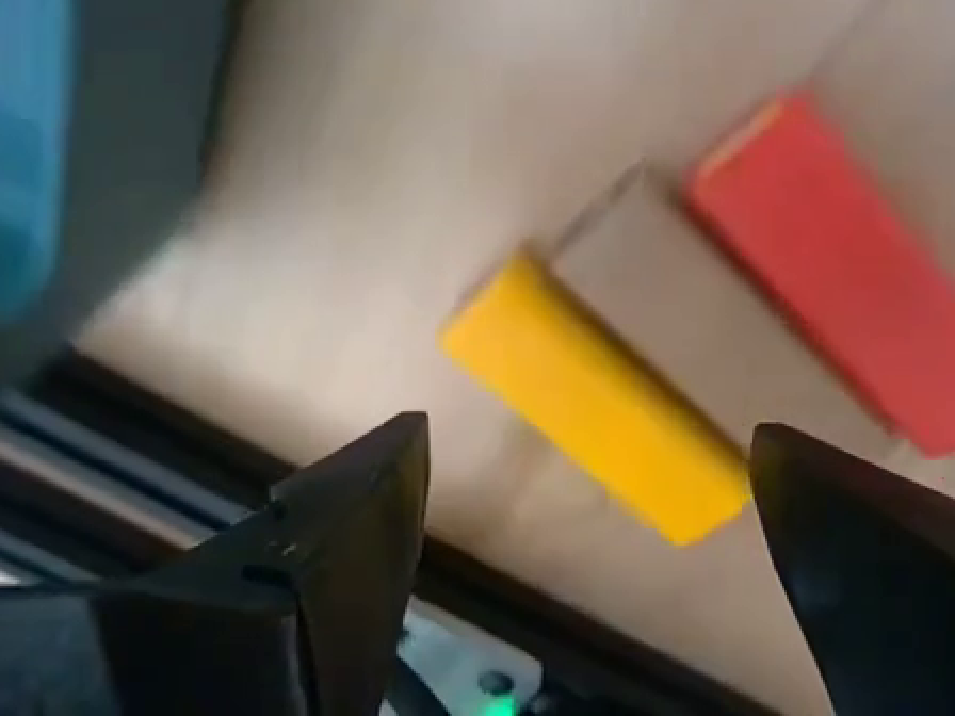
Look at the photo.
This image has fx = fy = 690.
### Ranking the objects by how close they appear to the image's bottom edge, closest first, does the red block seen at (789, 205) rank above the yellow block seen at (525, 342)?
no

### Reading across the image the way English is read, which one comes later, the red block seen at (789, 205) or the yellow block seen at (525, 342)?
the red block

